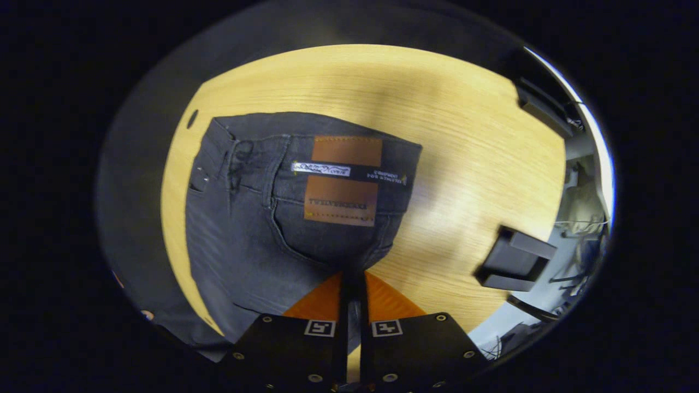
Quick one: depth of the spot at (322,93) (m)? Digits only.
0.137
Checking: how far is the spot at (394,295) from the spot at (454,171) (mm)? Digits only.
107
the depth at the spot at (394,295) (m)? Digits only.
0.096
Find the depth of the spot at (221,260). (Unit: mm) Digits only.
181
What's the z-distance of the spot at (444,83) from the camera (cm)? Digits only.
10.5
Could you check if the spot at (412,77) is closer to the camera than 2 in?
No
